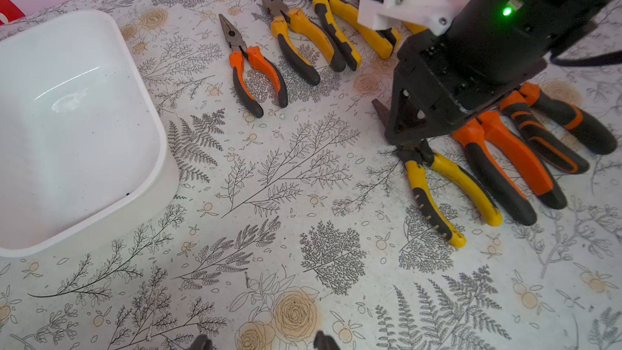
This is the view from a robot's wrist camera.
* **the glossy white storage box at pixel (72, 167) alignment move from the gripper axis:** Left by 21.1 cm / down by 2.4 cm
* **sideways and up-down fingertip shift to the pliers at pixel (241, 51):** Left by 3.6 cm / up by 7.8 cm
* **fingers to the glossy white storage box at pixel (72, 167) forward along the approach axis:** 20.9 cm
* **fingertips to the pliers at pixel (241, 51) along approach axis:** 29.7 cm
